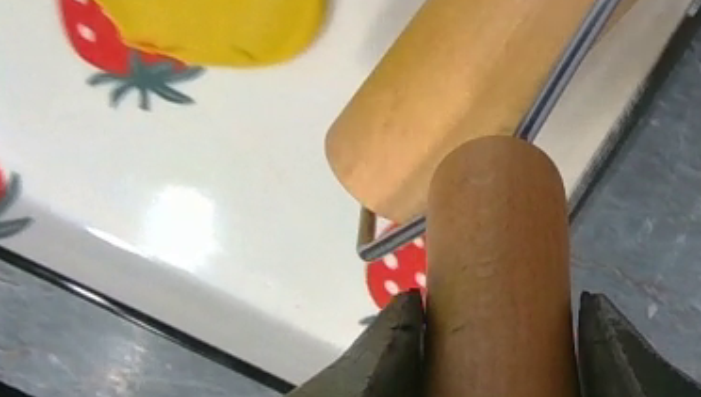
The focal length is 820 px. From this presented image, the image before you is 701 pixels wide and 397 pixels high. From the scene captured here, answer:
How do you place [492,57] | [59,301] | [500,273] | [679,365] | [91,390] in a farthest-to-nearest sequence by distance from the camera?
[91,390], [59,301], [679,365], [492,57], [500,273]

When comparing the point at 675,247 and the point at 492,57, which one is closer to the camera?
the point at 492,57

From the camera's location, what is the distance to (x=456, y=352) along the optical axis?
0.402 feet

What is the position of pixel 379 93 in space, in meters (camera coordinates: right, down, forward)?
(0.008, -0.027, 0.213)

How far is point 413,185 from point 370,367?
4.67 inches

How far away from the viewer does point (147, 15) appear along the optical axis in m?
0.279

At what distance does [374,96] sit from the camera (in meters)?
0.215

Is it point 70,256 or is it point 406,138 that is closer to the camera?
point 406,138

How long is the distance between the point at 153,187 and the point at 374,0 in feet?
0.377

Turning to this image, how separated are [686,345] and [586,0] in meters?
0.158

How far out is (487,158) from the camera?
0.153m

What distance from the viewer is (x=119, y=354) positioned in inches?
14.74

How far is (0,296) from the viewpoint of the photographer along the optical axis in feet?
1.236

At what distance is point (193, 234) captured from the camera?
1.059 ft

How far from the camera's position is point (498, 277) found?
0.430 ft

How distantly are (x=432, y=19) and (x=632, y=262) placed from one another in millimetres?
126

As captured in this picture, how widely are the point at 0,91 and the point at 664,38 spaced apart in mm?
230

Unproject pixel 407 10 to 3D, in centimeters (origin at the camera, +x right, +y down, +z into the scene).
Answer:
(1.8, -5.7, 25.1)

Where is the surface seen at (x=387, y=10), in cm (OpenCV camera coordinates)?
(1.2, -5.8, 25.3)

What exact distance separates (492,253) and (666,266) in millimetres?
160

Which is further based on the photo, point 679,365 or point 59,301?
point 59,301

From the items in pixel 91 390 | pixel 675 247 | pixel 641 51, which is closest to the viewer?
pixel 641 51

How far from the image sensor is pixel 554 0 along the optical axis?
18.2 cm
